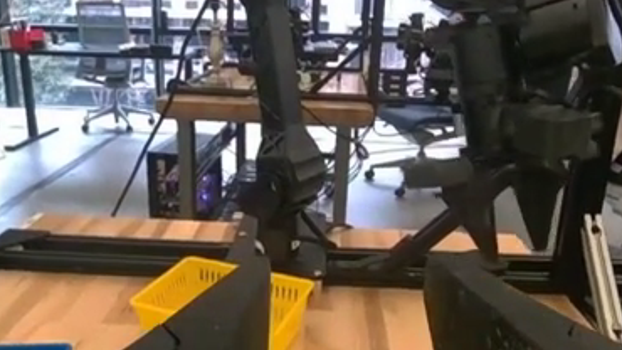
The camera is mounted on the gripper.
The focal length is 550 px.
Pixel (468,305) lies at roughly 85 mm from the camera.
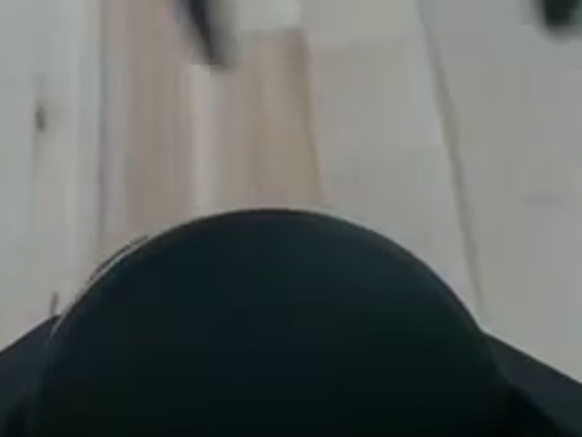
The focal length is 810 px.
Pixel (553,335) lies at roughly 260 mm from the camera.
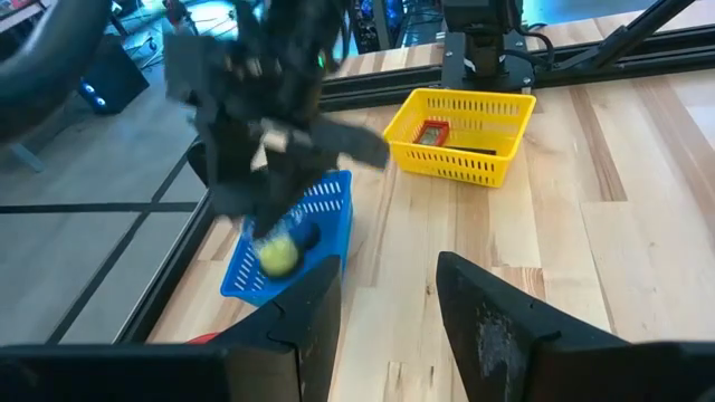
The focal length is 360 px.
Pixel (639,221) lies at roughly 337 mm from the camera.
